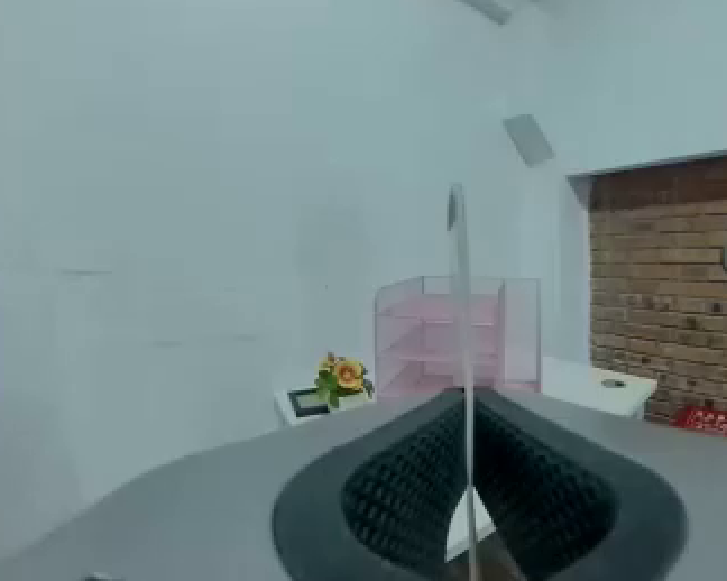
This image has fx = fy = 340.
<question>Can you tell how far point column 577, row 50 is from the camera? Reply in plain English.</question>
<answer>It's roughly 91.0 centimetres from the lens.</answer>
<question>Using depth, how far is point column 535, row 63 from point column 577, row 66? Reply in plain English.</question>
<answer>Approximately 17.8 centimetres.</answer>
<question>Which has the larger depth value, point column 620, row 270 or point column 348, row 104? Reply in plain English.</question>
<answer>Point column 620, row 270, by depth.</answer>
